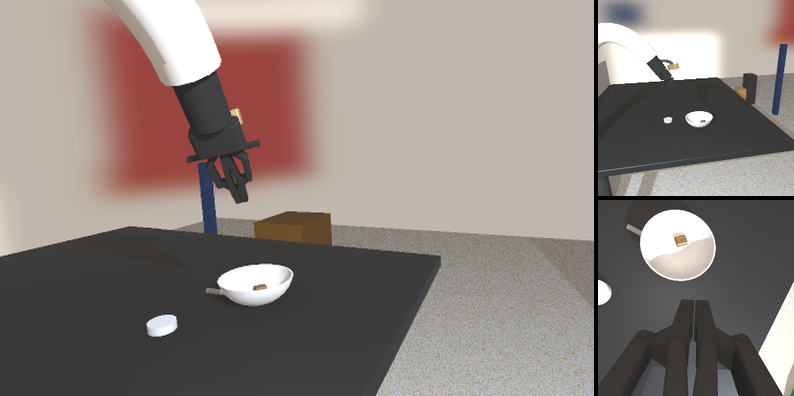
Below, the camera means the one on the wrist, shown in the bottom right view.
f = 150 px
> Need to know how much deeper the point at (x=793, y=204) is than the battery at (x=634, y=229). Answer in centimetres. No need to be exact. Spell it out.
ten centimetres
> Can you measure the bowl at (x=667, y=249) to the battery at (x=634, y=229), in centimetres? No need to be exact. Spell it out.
eight centimetres
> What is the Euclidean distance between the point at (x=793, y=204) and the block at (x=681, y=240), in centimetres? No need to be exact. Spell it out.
thirty-five centimetres
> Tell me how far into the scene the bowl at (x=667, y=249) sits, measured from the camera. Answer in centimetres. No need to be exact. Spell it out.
thirty-two centimetres
